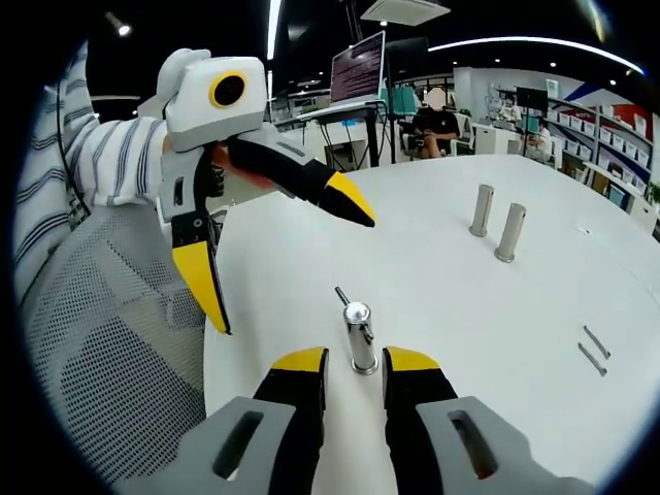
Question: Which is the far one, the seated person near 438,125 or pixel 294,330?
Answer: seated person near 438,125

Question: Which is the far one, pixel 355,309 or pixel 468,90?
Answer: pixel 468,90

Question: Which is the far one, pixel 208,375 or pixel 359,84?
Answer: pixel 359,84

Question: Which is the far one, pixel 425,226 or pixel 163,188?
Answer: pixel 425,226

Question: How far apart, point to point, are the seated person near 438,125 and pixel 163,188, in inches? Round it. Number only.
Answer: 96

